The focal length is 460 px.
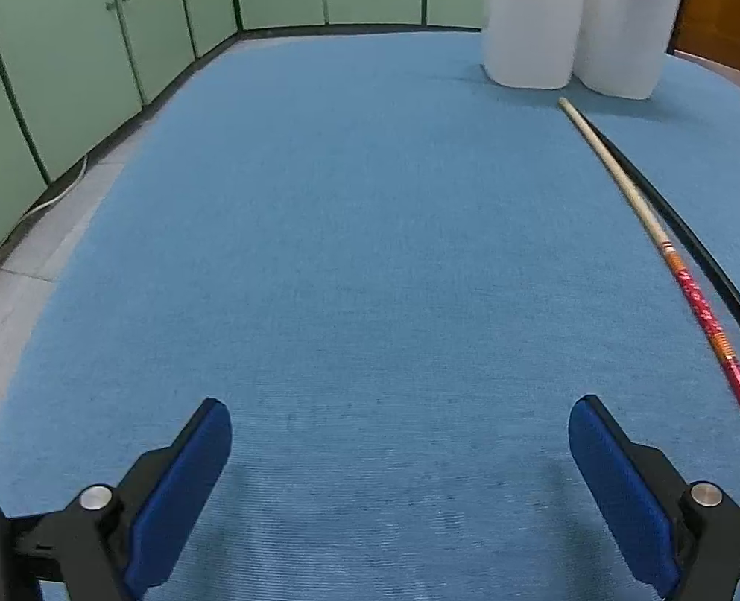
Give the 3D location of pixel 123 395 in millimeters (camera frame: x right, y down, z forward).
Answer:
(-92, 37, 151)

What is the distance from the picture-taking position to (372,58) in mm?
343

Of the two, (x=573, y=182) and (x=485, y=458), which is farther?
(x=573, y=182)

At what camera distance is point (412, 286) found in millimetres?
180

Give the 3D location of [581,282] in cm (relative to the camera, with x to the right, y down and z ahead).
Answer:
(8.8, -0.7, 17.6)

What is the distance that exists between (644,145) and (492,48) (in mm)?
128

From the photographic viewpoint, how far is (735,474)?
11.4cm

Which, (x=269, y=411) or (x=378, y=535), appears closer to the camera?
(x=378, y=535)

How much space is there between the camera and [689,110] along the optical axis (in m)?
0.29

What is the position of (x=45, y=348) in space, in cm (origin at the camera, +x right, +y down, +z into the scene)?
(-14.4, 2.4, 16.5)

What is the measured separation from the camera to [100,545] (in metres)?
0.06

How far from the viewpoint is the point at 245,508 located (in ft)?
0.41

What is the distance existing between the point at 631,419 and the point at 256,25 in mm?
2316

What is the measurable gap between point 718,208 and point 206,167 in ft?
0.99

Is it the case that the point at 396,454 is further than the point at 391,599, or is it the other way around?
the point at 396,454

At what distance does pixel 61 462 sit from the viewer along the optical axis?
132 mm

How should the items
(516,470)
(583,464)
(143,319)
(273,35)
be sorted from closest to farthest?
1. (583,464)
2. (516,470)
3. (143,319)
4. (273,35)

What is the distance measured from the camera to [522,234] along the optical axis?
19.6 centimetres

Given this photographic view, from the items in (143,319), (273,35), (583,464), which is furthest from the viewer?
(273,35)

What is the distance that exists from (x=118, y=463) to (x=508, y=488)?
0.420 ft

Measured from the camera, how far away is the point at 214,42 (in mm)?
1731

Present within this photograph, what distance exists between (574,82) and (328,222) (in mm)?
248

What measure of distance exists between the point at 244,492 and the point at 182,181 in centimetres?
18.1
